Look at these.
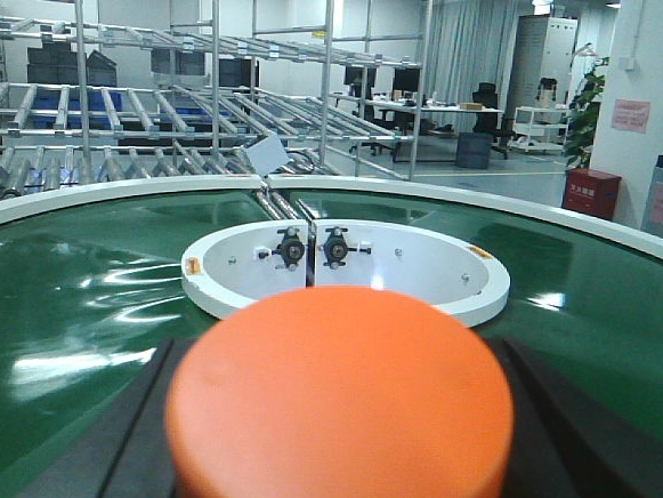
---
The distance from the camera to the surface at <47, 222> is 133.8 cm.
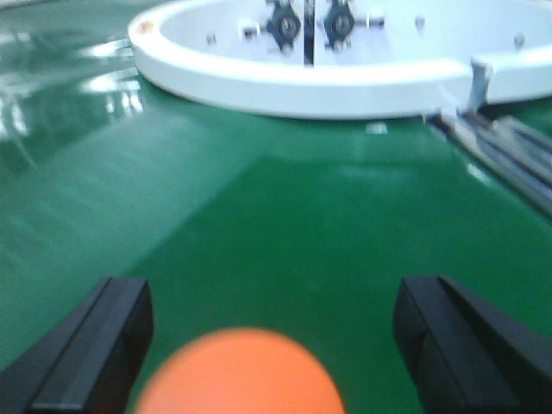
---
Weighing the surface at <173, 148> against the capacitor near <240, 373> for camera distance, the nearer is the capacitor near <240, 373>.
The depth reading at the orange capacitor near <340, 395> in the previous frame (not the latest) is 8.1 cm.
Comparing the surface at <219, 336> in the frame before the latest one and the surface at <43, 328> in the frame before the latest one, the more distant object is the surface at <43, 328> in the frame before the latest one.
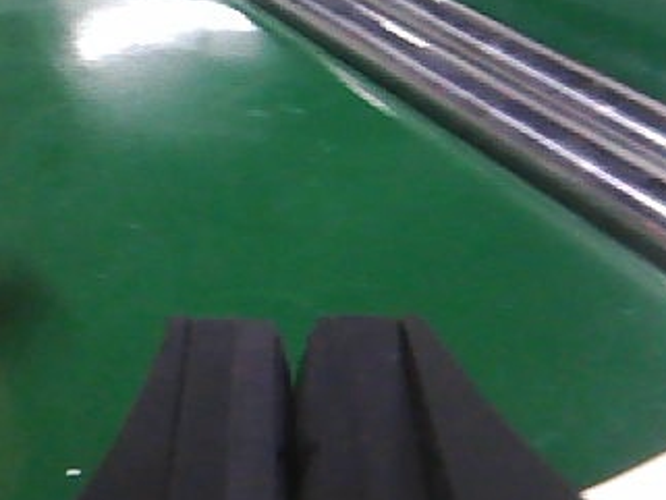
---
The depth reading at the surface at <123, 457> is 9.4 cm.
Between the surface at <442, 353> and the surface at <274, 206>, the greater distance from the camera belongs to the surface at <274, 206>.
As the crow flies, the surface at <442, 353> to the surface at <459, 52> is 36.8 cm.
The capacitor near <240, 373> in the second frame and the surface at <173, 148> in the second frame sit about 27.9 cm from each other.
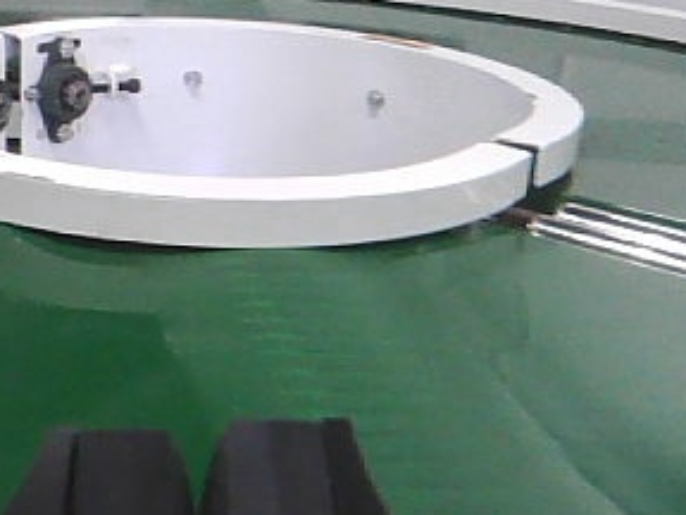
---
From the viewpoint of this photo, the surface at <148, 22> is 118.4 cm away.
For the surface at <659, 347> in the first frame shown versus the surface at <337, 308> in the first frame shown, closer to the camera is the surface at <337, 308> in the first frame shown.
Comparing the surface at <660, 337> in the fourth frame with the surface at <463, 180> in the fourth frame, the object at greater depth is the surface at <463, 180> in the fourth frame.
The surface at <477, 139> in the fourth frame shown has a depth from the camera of 106.6 cm.
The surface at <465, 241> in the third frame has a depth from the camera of 35.8 cm.
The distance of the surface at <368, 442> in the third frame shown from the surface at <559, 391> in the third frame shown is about 21.5 cm.
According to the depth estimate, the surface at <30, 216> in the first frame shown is 134.7 cm from the camera.
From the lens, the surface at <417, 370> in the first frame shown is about 8.7 cm away.
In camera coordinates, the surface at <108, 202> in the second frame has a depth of 29.0 cm.
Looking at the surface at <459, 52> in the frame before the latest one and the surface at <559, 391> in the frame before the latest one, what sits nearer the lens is the surface at <559, 391> in the frame before the latest one.
